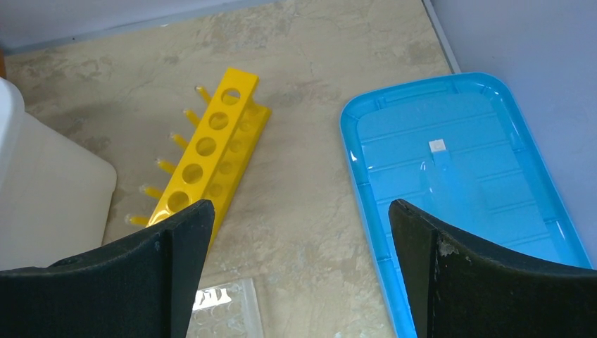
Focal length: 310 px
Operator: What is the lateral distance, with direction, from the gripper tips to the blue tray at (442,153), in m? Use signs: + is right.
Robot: 0.183
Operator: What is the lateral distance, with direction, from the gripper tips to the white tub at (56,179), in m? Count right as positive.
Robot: -0.246
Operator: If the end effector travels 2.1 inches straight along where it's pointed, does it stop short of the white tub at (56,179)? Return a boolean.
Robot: True
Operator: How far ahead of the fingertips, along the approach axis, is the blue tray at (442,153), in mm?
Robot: 187
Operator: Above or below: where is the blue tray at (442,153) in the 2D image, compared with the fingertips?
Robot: Above
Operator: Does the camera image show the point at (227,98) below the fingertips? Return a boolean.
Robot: False
